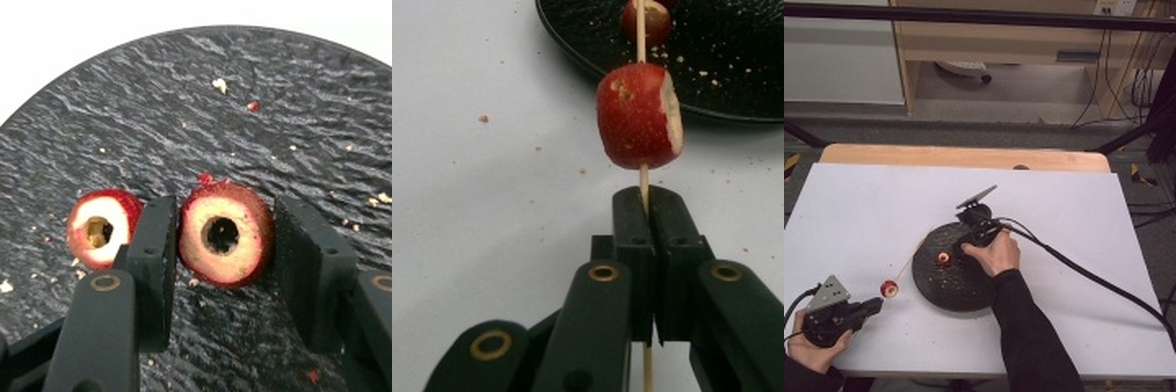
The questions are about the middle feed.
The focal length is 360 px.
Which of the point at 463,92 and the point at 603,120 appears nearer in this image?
the point at 603,120

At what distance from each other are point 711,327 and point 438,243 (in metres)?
0.107

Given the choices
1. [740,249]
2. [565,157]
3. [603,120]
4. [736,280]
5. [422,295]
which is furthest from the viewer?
[565,157]

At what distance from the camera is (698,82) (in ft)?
0.627

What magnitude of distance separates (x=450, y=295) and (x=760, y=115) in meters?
0.153

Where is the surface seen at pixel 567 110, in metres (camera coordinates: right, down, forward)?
(-0.010, -0.045, 0.185)

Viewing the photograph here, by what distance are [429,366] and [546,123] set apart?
115 mm

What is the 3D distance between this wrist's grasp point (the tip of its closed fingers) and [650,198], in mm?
16

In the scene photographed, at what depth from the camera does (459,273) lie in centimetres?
12.9

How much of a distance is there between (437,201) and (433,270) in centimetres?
3.0

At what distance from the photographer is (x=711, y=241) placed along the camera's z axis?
5.76 inches

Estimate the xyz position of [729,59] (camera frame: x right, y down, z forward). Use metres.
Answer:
(0.087, -0.084, 0.213)

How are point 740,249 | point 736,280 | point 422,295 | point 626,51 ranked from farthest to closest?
point 626,51
point 740,249
point 422,295
point 736,280

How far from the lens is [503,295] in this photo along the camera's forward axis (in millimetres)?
126

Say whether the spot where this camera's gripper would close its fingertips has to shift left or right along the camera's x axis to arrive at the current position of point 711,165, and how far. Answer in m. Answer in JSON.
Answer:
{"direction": "right", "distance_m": 0.045}

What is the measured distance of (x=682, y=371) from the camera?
4.51 inches

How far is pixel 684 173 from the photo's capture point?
0.167 meters

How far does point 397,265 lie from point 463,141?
2.48 inches

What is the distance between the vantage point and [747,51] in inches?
8.70

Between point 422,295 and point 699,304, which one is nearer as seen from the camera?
point 699,304

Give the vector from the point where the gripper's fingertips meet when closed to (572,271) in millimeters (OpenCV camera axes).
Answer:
(-22, 21, 20)

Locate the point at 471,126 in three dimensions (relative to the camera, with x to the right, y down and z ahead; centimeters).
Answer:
(-5.5, -3.3, 17.2)

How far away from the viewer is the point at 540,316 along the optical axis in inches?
4.83

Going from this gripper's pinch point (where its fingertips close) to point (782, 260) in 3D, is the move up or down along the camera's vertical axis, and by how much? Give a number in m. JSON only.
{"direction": "down", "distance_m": 0.019}

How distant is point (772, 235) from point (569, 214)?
0.088 meters

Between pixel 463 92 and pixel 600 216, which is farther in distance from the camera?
pixel 463 92

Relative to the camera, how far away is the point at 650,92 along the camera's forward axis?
0.292ft
